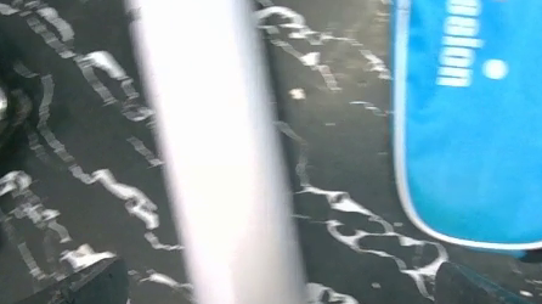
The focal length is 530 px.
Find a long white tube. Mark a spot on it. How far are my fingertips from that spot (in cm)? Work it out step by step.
Where the fingertips would meet: pixel (278, 272), depth ≈ 14.9 cm
Long white tube: pixel (195, 28), depth ≈ 25.6 cm
Ahead = object depth − fingertip depth = 25.6 − 14.9 = 10.7 cm
Right of the fingertips ≈ -4.2 cm
Down from the fingertips ≈ -10.6 cm
Straight-line distance = √(ahead² + right² + down²) = √(10.7² + (-4.2)² + (-10.6)²) = 15.6 cm
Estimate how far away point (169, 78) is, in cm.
25.8
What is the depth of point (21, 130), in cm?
34.2
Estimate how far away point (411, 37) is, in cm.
27.6
